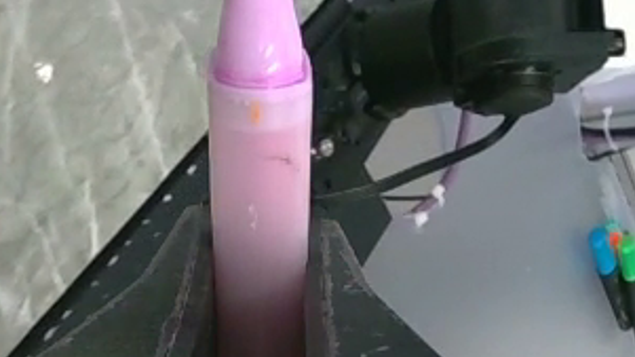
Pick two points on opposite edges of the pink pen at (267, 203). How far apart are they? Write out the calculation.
Actual span ~ 1.3 cm
Edge pixels: (212, 203), (309, 203)
Span in the image = 309 - 212 = 97 px
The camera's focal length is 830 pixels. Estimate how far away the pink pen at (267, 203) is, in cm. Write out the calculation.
Depth = focal length * actual span / span in the image = 830 * 1.3 / 97 = 11.1 cm
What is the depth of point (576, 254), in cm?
72.1
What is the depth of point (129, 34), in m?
0.377
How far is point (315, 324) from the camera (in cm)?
9.4
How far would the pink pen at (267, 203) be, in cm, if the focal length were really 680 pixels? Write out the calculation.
Depth = focal length * actual span / span in the image = 680 * 1.3 / 97 = 9.1 cm
